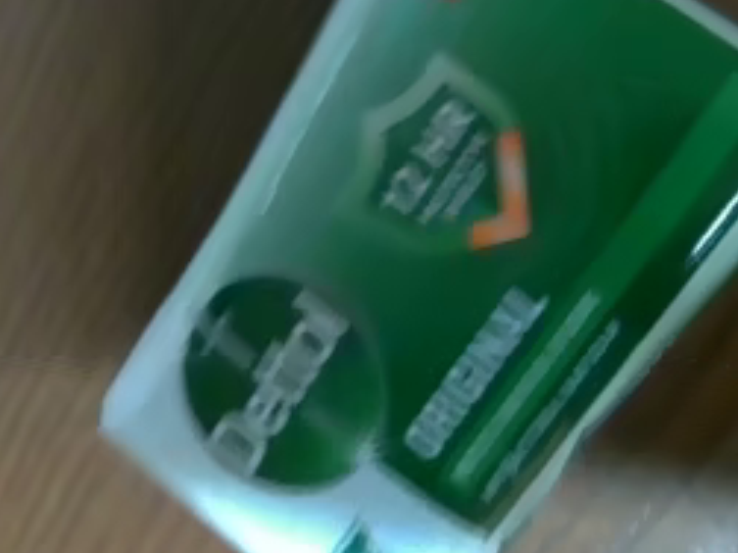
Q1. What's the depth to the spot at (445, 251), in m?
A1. approx. 0.111 metres

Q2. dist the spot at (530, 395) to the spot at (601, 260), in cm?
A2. approx. 1.8 centimetres

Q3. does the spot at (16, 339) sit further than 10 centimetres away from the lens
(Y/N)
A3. Y

